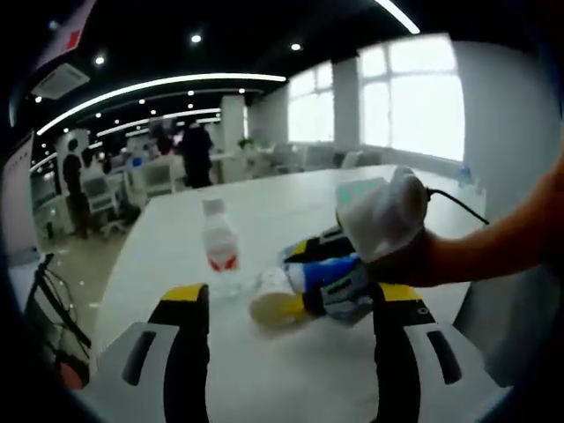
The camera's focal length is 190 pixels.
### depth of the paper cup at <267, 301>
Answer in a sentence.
Seen from the camera, the paper cup at <267, 301> lies at a depth of 22.0 centimetres.

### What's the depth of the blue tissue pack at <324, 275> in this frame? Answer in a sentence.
The depth of the blue tissue pack at <324, 275> is 28.4 centimetres.

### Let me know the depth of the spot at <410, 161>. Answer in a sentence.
Seen from the camera, the spot at <410, 161> lies at a depth of 217.5 centimetres.

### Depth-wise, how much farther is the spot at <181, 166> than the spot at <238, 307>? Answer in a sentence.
The additional distance from the camera to the spot at <181, 166>, beyond the spot at <238, 307>, is 203.6 centimetres.

